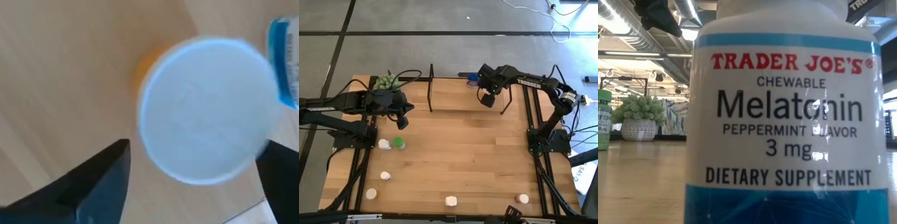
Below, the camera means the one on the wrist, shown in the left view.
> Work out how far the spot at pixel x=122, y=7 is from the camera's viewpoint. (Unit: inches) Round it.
5 inches
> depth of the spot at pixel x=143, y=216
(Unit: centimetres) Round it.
17 centimetres
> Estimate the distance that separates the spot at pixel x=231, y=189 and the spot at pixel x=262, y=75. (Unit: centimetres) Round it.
11 centimetres
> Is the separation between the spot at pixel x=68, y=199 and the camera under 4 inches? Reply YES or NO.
YES
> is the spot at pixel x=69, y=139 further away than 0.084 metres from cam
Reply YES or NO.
YES
